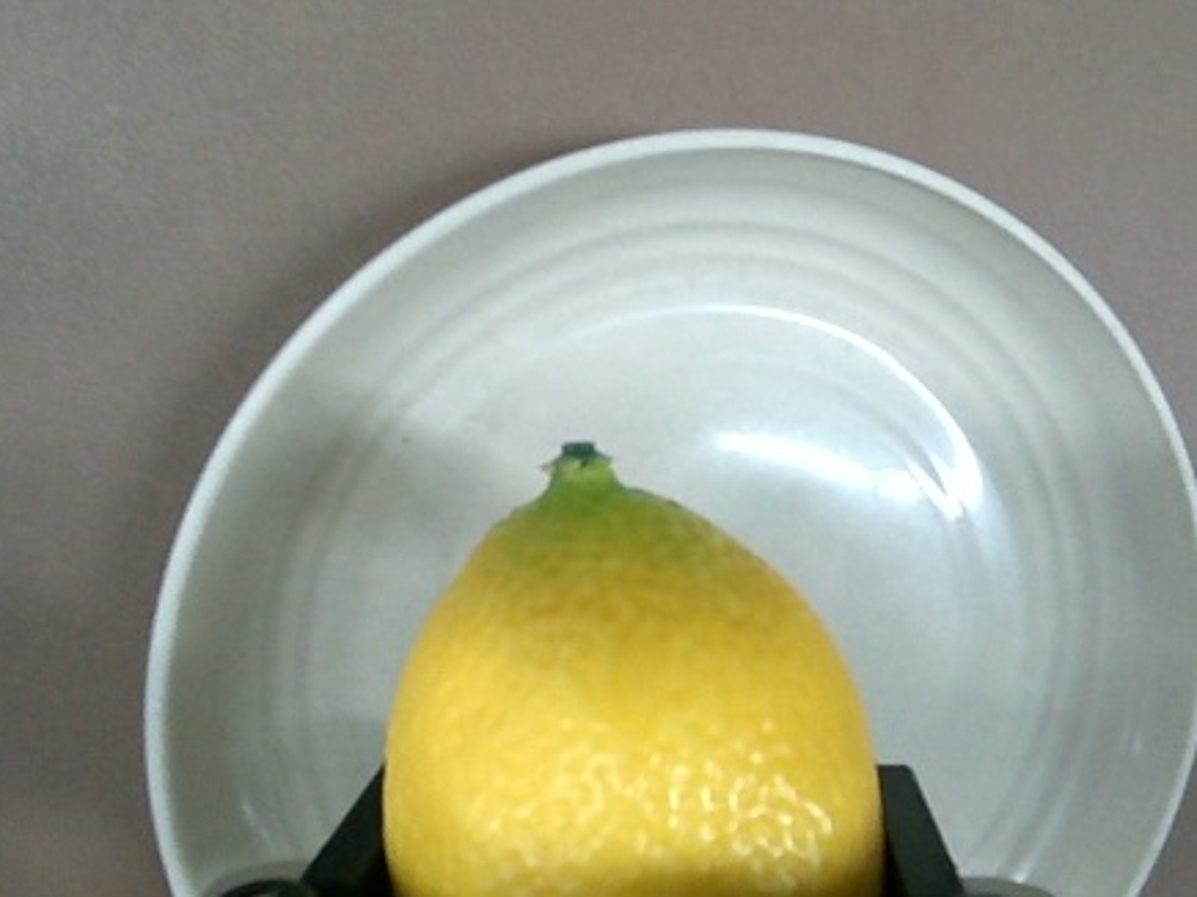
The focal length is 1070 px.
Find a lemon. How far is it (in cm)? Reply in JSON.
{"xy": [634, 802], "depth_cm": 10.9}
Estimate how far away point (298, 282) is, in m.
0.186
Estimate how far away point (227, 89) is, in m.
0.179
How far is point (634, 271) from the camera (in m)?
0.190
